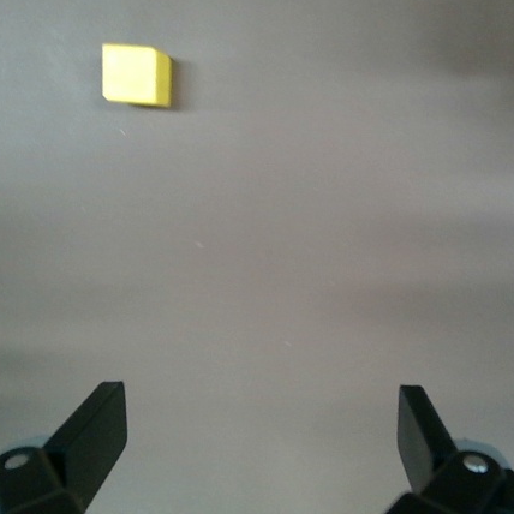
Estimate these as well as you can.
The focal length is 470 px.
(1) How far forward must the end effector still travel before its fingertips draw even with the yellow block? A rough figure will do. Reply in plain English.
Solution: Around 0.29 m to go.
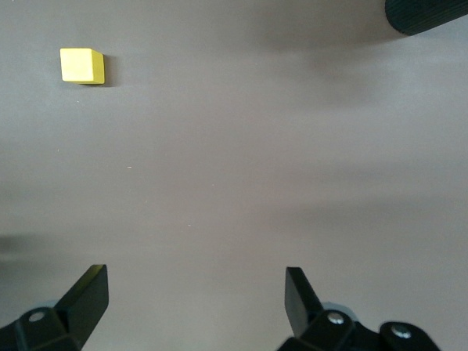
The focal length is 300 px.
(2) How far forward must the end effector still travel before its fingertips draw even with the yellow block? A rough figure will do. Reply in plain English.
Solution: Around 0.33 m to go.
